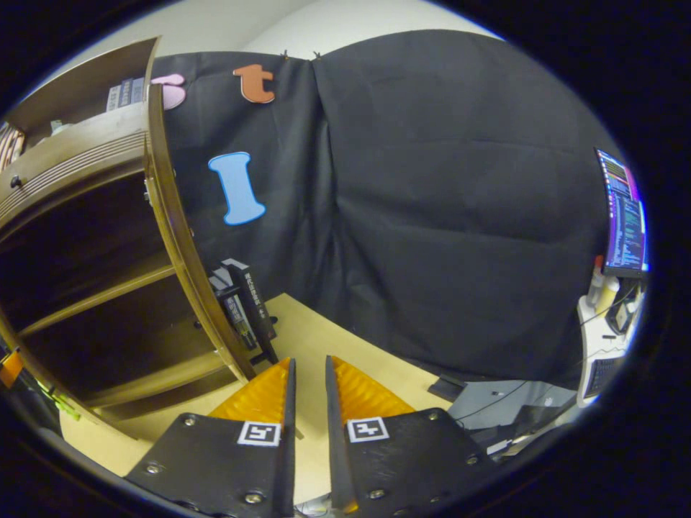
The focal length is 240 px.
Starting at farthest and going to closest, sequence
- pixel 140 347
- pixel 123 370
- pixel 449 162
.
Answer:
pixel 449 162, pixel 140 347, pixel 123 370

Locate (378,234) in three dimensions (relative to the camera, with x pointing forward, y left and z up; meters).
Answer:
(0.901, -0.131, 0.110)

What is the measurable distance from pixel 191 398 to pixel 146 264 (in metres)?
0.365

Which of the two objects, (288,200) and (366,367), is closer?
(366,367)

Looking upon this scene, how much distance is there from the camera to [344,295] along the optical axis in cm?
110.2

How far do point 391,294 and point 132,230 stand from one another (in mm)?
975

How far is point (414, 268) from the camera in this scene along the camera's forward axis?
2.779ft

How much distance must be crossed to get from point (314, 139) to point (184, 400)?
1.143 m

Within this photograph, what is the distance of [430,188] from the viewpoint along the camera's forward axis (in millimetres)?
712

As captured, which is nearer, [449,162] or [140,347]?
[140,347]

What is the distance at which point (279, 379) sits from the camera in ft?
0.340

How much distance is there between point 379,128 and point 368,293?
0.802 meters

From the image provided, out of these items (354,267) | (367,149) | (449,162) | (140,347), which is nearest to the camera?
(140,347)

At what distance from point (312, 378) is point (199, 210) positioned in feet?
2.239

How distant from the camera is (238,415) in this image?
6.5cm

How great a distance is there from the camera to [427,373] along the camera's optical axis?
378 millimetres

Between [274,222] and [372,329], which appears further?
[372,329]

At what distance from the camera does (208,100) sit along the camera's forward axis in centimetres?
58.2

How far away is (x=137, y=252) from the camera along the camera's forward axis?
44.2 cm

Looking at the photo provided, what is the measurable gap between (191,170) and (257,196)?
276 mm

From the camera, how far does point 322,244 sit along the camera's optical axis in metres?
0.970

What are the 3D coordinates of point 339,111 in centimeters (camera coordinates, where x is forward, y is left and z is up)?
(81.7, -0.9, 73.2)

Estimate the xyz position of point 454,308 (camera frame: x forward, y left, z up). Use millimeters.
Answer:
(775, -413, -200)
